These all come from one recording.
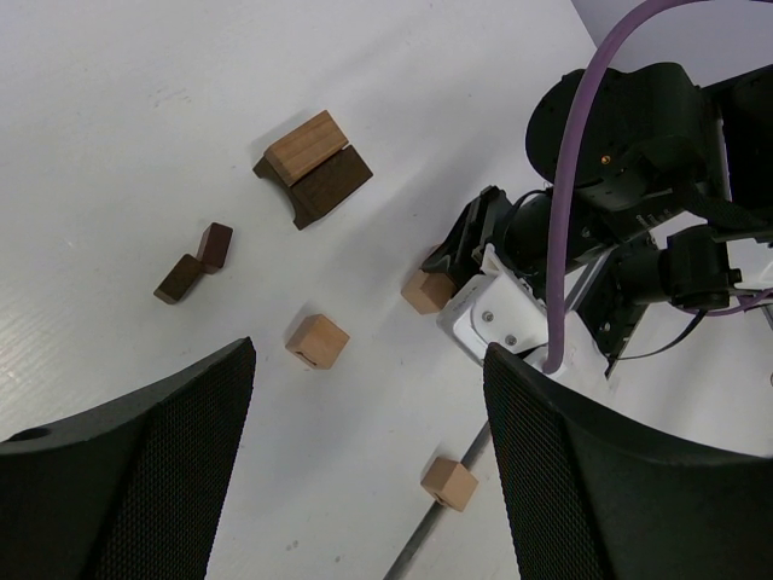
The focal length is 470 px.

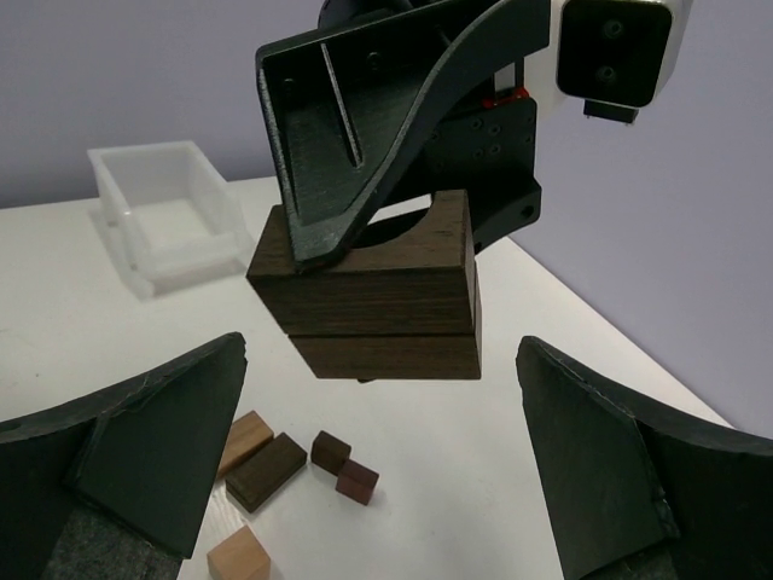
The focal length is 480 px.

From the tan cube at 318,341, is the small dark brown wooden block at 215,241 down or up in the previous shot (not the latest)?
up
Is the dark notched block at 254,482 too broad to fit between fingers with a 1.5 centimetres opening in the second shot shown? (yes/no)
Yes
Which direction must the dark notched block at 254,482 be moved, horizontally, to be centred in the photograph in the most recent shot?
right
